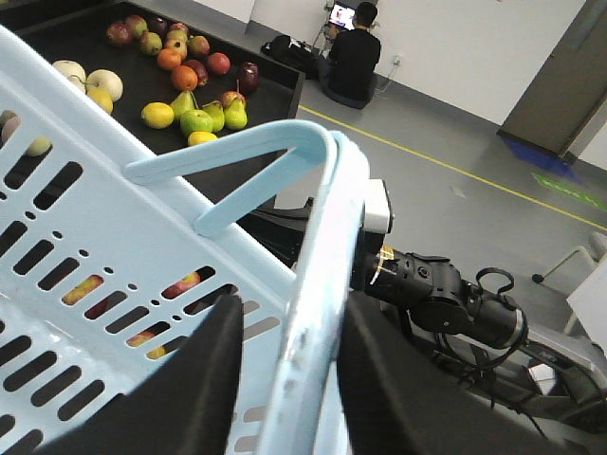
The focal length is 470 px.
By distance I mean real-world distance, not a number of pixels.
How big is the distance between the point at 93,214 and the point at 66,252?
1.58 inches

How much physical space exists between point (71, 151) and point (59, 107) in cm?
2.0

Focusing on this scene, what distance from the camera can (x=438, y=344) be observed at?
53.8 centimetres

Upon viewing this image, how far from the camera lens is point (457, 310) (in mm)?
487

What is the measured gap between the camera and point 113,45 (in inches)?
59.04

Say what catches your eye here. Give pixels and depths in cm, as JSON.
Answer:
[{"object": "basket", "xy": [115, 218], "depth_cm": 23.6}]

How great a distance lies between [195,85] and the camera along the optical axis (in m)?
1.417

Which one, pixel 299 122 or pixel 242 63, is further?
pixel 242 63

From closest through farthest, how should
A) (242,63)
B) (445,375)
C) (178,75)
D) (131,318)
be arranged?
(445,375), (131,318), (178,75), (242,63)

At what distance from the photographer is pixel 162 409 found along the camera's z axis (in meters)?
0.070

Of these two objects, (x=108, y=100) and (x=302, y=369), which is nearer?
(x=302, y=369)

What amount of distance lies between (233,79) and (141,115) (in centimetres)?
57.4

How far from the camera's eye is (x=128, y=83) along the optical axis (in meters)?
1.325

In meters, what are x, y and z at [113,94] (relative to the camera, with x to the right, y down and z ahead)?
(-0.438, -0.279, 1.153)

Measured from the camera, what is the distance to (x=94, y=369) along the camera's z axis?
30.2cm

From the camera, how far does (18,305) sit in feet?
0.951

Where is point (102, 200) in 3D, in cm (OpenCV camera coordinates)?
(-9.3, -0.4, 23.0)

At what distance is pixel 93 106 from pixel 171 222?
63 mm
